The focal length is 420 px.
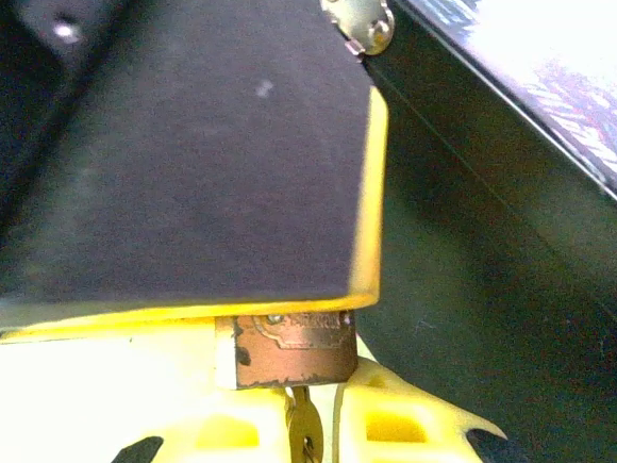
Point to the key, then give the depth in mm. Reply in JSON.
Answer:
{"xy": [302, 432], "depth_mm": 64}

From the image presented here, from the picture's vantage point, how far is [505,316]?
3.86 inches

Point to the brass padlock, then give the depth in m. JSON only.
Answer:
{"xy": [286, 350], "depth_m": 0.072}

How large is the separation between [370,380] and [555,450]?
67 millimetres

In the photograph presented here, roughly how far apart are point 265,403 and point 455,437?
3.2 centimetres

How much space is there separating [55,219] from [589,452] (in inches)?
4.98

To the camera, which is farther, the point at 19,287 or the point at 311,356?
the point at 311,356

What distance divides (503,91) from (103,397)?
11.1cm

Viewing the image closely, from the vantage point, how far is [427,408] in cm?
7.0

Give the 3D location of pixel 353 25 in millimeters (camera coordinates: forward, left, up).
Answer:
(87, -10, 44)

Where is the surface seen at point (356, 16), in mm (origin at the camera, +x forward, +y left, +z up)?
(86, -10, 45)

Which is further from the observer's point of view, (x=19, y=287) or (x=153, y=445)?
(x=153, y=445)

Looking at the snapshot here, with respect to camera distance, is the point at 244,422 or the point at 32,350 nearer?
the point at 244,422

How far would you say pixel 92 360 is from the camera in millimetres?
104

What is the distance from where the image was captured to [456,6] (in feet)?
0.293

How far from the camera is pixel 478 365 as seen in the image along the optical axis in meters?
0.113

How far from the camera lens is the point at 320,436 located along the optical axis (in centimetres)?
6.5

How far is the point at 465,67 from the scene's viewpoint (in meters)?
0.076

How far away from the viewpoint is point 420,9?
82 millimetres
